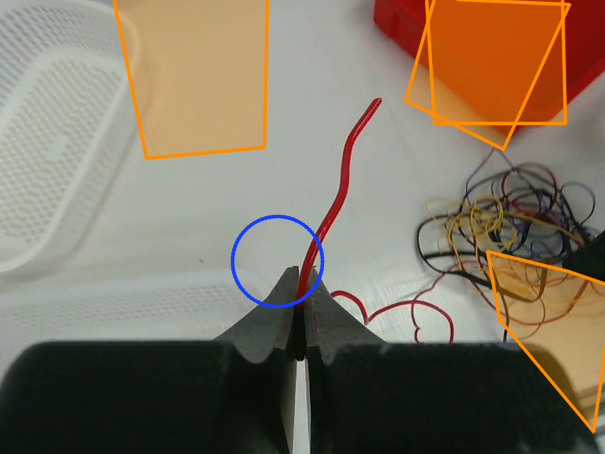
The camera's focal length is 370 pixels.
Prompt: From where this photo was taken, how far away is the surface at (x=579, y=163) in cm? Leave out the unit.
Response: 44.6

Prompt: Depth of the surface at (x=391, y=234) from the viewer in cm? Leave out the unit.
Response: 45.4

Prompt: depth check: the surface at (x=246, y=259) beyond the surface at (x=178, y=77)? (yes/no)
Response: No

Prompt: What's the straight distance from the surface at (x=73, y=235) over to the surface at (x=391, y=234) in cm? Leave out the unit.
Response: 39.5

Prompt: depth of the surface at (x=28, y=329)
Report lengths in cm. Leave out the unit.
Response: 43.4

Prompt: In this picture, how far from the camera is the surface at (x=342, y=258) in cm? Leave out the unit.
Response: 45.4

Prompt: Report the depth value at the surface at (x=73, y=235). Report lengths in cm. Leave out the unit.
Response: 46.2

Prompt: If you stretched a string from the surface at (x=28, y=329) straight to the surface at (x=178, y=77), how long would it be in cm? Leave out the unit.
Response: 38.4

